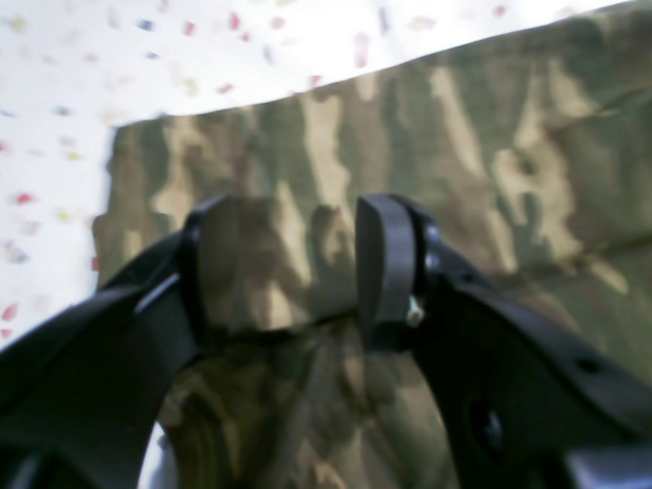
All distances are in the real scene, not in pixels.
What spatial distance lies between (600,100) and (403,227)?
149mm

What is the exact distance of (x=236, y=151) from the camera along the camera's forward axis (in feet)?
0.631

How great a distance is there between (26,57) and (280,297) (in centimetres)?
21.0

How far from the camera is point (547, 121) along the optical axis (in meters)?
0.175

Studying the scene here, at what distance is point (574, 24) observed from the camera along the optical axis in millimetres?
180

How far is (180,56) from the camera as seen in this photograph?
0.201 m

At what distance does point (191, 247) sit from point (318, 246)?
3.80 inches

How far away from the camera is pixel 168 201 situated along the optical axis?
0.627 feet

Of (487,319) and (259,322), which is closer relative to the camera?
(487,319)

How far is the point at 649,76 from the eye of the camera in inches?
6.80

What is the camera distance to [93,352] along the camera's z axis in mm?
61

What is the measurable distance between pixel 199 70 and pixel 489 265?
0.179 m

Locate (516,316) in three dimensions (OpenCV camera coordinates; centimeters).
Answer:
(3.4, 1.3, 6.9)

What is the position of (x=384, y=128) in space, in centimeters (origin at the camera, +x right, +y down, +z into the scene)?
(2.9, -5.7, 18.6)

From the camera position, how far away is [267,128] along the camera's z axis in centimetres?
19.2

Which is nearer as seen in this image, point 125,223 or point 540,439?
point 540,439

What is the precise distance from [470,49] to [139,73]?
0.177 meters

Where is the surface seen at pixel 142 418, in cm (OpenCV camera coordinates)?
(-3.8, 3.6, 7.4)

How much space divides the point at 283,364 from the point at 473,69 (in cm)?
17.1

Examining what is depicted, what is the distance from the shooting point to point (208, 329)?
93 mm

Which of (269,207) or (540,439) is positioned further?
(269,207)
